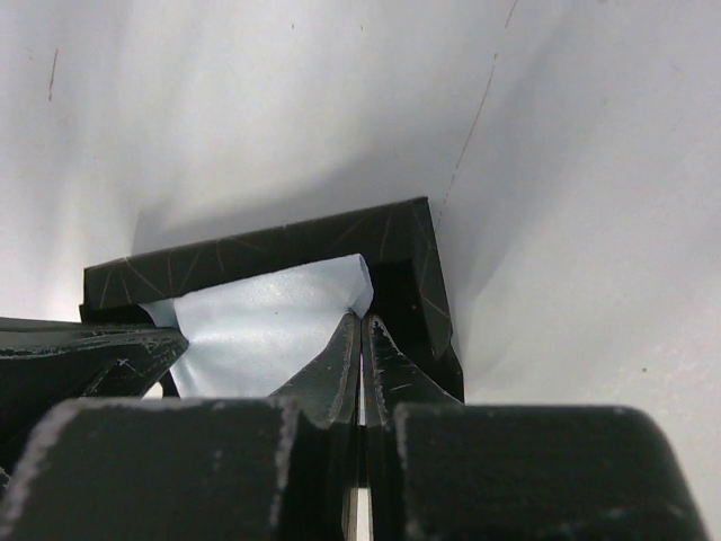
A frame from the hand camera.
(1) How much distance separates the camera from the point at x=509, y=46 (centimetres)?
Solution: Approx. 14.2 centimetres.
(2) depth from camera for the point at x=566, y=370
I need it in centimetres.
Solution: Approx. 15.8 centimetres.
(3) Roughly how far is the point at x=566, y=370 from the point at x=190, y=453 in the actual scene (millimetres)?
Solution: Approx. 153 millimetres.
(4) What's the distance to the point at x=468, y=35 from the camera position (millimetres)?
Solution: Approx. 146 millimetres.
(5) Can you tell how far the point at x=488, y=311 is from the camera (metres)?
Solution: Approx. 0.164 metres.
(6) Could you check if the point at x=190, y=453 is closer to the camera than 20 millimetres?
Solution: No.
